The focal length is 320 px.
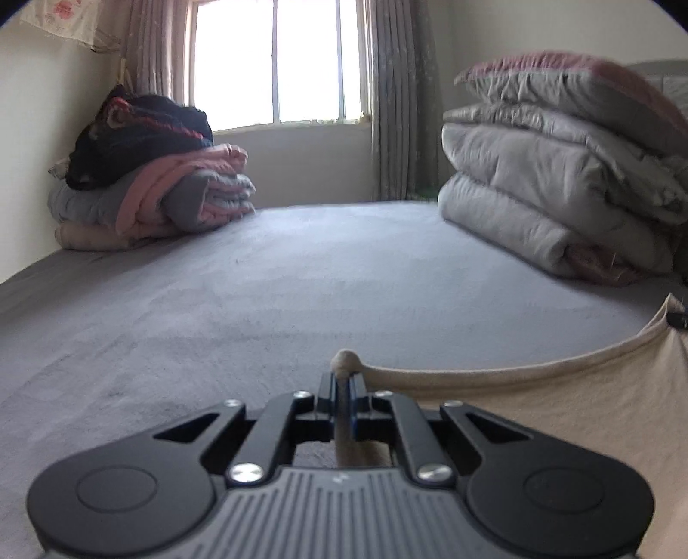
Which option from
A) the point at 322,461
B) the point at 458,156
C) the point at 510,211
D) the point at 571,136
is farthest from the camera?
the point at 458,156

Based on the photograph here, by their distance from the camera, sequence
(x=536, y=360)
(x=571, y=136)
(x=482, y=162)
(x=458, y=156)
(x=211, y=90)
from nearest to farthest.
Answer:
(x=536, y=360), (x=571, y=136), (x=482, y=162), (x=458, y=156), (x=211, y=90)

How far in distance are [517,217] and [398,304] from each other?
35.6cm

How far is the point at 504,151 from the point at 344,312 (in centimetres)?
52.0

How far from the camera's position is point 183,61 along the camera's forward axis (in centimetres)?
172.6

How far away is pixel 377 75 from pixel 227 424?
225.8 cm

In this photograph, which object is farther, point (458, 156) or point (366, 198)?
point (366, 198)

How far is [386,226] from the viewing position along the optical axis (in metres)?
0.849

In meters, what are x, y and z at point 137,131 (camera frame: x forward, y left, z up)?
(0.713, 0.586, 0.437)

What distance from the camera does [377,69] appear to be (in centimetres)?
180.8

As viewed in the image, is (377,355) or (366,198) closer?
(377,355)

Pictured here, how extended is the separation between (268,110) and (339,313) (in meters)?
2.231

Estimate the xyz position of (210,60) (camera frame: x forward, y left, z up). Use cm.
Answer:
(187.2, 100.1, 169.7)

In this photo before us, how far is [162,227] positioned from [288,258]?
47.5 centimetres

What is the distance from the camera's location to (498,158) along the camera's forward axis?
2.024ft

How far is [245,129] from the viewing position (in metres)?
2.023

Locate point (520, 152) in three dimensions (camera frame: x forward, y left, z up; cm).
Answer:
(54.5, -35.6, 26.2)

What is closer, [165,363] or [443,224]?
[165,363]

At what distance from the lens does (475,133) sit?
0.720 m

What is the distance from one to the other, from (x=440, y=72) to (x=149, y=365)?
2.426 meters

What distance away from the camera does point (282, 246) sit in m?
0.682

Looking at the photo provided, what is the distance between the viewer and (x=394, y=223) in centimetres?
87.6

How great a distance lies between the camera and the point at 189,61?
1797 millimetres
